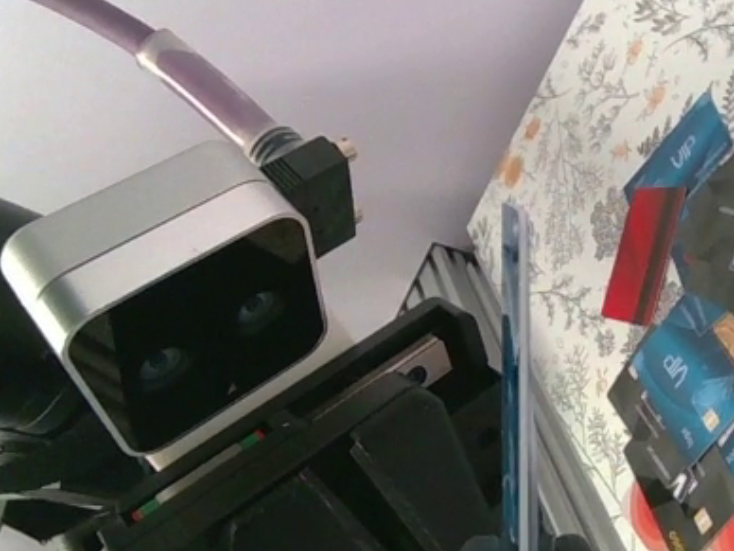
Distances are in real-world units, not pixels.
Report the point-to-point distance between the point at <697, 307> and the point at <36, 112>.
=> 52 cm
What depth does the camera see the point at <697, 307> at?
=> 42 cm
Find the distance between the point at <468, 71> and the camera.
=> 70 cm
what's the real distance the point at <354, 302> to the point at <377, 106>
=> 20 cm
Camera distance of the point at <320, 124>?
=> 72 cm
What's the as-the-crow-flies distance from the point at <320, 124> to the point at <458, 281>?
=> 18 cm
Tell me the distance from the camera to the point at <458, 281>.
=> 72 cm
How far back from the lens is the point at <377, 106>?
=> 71 cm
